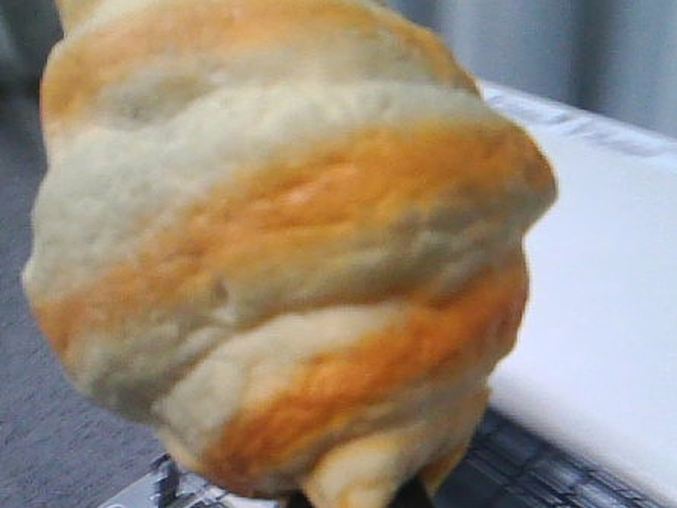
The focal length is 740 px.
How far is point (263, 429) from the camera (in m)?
0.092
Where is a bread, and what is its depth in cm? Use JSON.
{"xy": [285, 265], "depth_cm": 9.1}
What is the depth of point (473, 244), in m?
0.101
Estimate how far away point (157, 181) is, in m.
0.091
